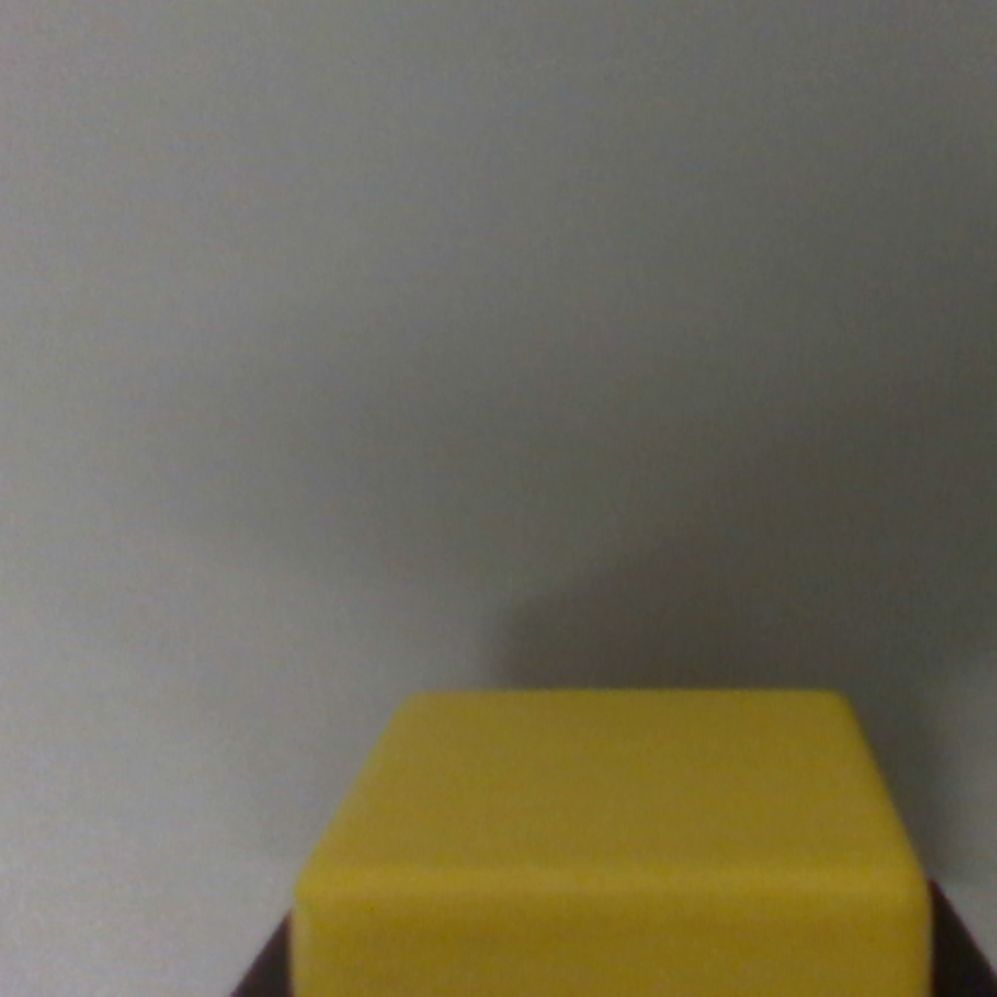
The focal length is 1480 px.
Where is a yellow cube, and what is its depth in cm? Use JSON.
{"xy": [539, 840], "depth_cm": 10.5}
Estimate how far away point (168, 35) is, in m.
0.150
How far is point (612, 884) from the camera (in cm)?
10.0
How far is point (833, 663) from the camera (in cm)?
15.6
